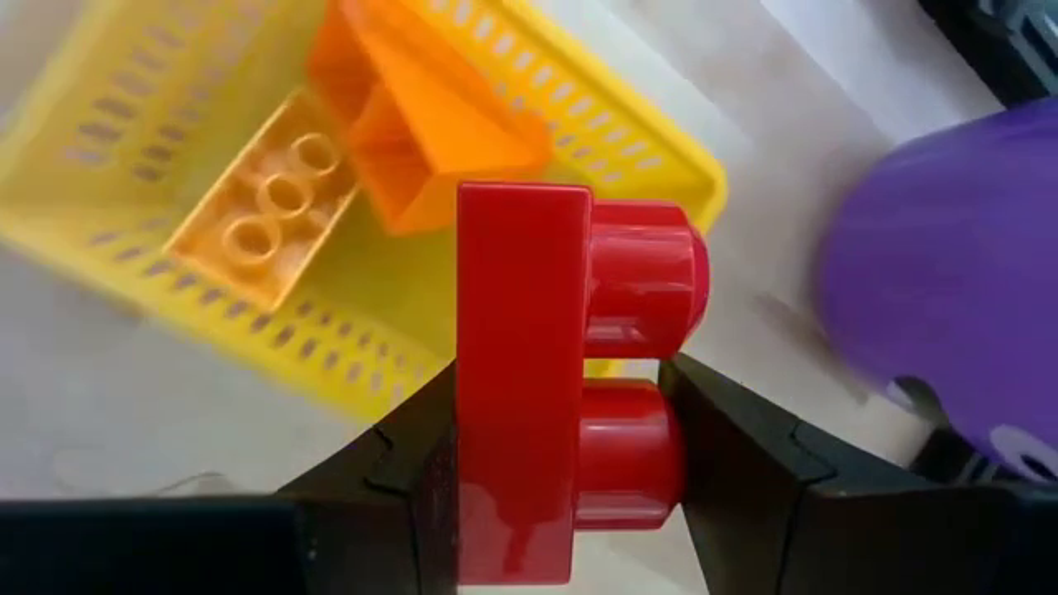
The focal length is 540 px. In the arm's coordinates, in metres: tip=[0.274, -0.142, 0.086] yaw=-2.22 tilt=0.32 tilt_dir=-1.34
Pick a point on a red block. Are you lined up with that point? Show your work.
Red block: pixel (554, 389)
Spot straight below the gripper: (578, 386)
Error right in the image ≈ -0.012 m
Error up in the image ≈ 0.008 m
Image right, in the arm's axes = (cos(yaw), sin(yaw)) = (cos(-2.22), sin(-2.22)) = (-0.605, -0.797)
Image up, in the arm's axes = (-sin(yaw), cos(yaw)) = (0.797, -0.605)
Move = error right * image right + error up * image up = -0.012 * (-0.605, -0.797) + 0.008 * (0.797, -0.605) = (0.014, 0.005) m
Target = tip + move = (0.274, -0.142) + (0.014, 0.005) = (0.288, -0.137) m
Length of the move = sqrt(0.014^2 + 0.005^2) = 0.015 m
Lined up (within 0.02 m)? 0.015 < 0.02, so yes
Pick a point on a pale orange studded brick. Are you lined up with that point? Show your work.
Pale orange studded brick: pixel (263, 209)
Spot straight below the gripper: (578, 386)
Error right in the image ≈ -0.073 m
Error up in the image ≈ 0.036 m
Image right, in the arm's axes = (cos(yaw), sin(yaw)) = (cos(-2.22), sin(-2.22)) = (-0.605, -0.797)
Image up, in the arm's axes = (-sin(yaw), cos(yaw)) = (0.797, -0.605)
Move = error right * image right + error up * image up = -0.073 * (-0.605, -0.797) + 0.036 * (0.797, -0.605) = (0.073, 0.036) m
Target = tip + move = (0.274, -0.142) + (0.073, 0.036) = (0.347, -0.106) m
Length of the move = sqrt(0.073^2 + 0.036^2) = 0.081 m
Lined up (within 0.02 m)? 0.081 >= 0.02, so no
